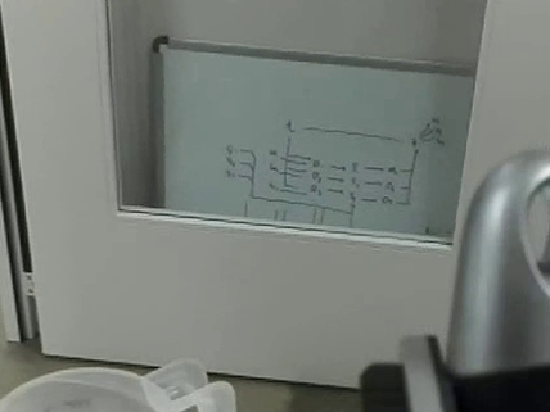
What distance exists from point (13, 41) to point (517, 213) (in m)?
1.603

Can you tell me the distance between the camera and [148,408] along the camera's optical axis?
448mm

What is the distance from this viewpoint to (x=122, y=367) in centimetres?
192.4

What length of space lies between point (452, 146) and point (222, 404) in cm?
130.8

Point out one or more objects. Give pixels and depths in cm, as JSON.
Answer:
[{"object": "spoon", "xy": [531, 353], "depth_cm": 14.5}]

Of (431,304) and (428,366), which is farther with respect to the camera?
(431,304)

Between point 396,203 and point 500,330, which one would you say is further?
point 396,203

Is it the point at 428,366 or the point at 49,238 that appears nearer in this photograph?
the point at 428,366

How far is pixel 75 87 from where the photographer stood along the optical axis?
5.479 ft

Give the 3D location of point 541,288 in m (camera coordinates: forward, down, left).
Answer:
(0.148, 0.013, -0.043)

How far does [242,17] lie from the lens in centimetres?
173.7

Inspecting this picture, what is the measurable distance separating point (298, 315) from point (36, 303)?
52.6cm

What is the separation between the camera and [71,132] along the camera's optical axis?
1.710 metres

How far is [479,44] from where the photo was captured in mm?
1662

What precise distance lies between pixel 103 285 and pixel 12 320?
0.763 feet

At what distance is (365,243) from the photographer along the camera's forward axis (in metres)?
1.695

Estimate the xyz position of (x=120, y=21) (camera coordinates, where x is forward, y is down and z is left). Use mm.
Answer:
(1660, -310, 259)

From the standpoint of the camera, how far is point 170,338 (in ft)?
6.095
